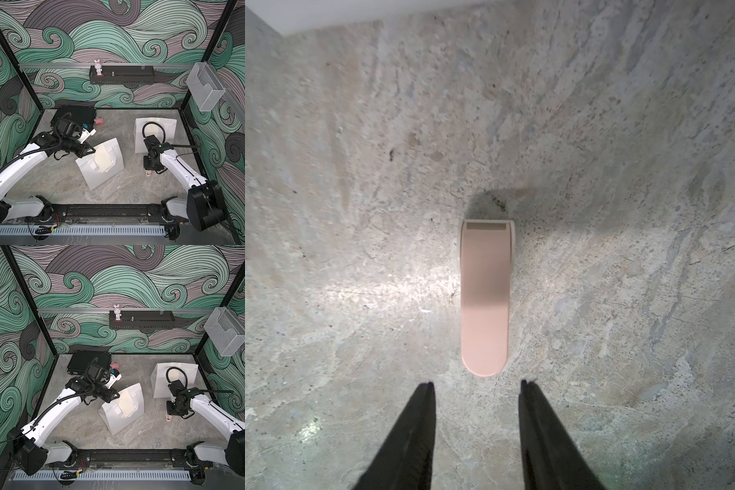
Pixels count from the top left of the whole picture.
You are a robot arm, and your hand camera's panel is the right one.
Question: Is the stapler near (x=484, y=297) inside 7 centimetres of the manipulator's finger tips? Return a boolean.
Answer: True

